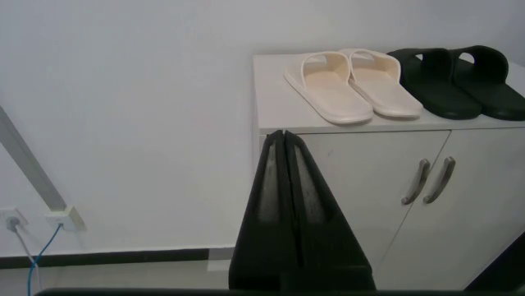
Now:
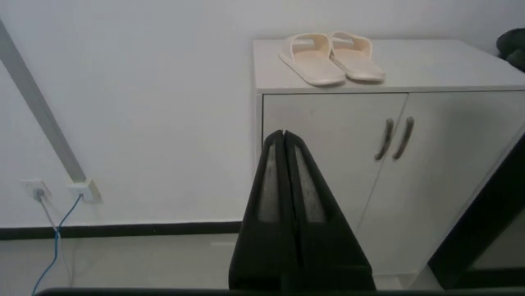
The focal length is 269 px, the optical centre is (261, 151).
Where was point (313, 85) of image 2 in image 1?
[332, 123]
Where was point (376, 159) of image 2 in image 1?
[405, 203]
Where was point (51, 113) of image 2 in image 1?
[20, 138]
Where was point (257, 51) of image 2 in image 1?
[259, 70]
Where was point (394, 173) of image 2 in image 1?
[424, 218]
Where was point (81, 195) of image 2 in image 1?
[61, 224]
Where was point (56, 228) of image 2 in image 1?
[32, 257]
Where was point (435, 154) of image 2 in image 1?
[474, 196]
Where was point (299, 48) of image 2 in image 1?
[309, 68]
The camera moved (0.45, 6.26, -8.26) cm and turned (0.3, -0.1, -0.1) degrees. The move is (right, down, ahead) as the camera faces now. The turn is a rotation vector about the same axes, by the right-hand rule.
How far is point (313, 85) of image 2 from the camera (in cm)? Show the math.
Match in image 1: (332, 123)
Lens distortion: small
Corrected for the turn = (332, 123) rotated by (-0.3, 0.1, 0.1) degrees = (333, 125)
Disparity in y = 125 - 85 = 40 px
Pixels from centre = 125 - 151 = -26 px
Depth = (focal length · move down - pixels from centre · move ahead) / disparity = (269 · 6.26 - (-26) · (-8.26)) / 40 = (1683.94 - 214.76) / 40 = 1469.18 / 40 = 36.7 cm
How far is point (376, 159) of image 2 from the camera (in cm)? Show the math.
Match in image 1: (405, 203)
Lens distortion: small
Corrected for the turn = (405, 203) rotated by (-0.3, 0.1, 0.1) degrees = (406, 205)
Disparity in y = 205 - 159 = 46 px
Pixels from centre = 205 - 151 = 54 px
Depth = (focal length · move down - pixels from centre · move ahead) / disparity = (269 · 6.26 - 54 · (-8.26)) / 46 = (1683.94 - (-446.04)) / 46 = 2129.98 / 46 = 46.3 cm
